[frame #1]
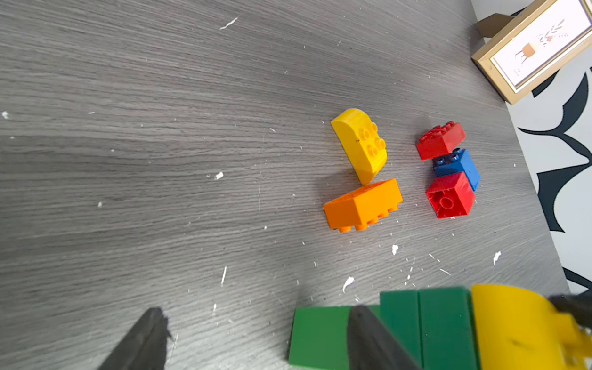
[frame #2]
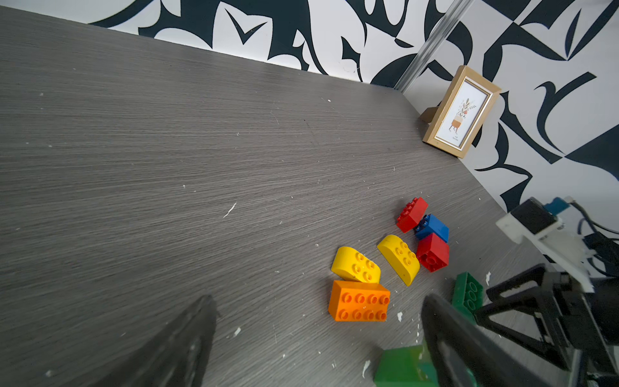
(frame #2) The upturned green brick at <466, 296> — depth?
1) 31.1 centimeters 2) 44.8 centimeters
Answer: 1)
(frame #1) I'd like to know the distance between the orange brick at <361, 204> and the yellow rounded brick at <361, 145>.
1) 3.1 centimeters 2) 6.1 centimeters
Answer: 2)
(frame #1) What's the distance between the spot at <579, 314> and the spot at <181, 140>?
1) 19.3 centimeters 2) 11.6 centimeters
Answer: 1)
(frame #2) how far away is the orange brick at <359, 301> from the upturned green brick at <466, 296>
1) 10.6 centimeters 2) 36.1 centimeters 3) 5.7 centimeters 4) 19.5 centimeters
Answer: 4)
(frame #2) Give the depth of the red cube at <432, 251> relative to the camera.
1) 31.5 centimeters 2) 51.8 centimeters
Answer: 1)
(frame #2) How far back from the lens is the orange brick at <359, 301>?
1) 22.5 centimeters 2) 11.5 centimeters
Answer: 1)
